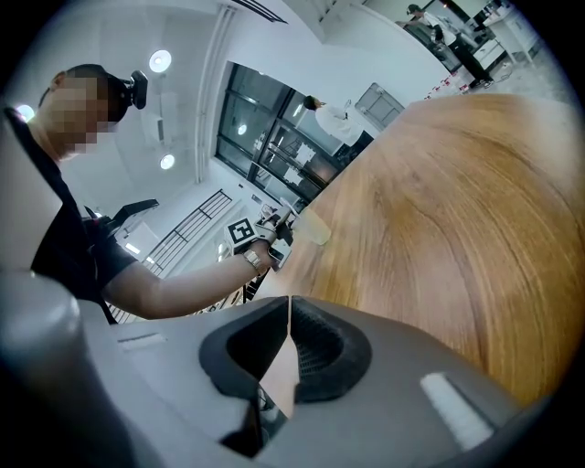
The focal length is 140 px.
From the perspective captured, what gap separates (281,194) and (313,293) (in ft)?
13.06

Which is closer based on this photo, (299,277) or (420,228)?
(420,228)

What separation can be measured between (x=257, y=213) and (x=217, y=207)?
137.8 cm

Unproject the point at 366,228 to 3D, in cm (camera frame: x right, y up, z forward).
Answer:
(11.6, 0.3, 20.3)

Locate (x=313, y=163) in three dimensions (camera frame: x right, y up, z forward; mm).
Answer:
(467, 1563, 2976)

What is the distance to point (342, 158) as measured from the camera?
2413mm

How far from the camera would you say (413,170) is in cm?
16.6

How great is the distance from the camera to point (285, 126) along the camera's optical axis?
2.62m

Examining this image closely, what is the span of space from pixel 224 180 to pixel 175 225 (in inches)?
82.70

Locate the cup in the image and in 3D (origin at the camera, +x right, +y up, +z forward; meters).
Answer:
[313,229], at (0.046, 0.003, 0.328)

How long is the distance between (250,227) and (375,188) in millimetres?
274

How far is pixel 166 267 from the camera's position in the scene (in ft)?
8.83

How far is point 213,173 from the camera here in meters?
4.15

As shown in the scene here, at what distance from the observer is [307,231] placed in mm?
333

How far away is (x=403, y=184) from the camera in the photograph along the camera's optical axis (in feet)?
0.58

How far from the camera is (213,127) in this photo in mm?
2916

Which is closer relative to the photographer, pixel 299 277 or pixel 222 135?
pixel 299 277

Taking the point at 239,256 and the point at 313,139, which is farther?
the point at 313,139
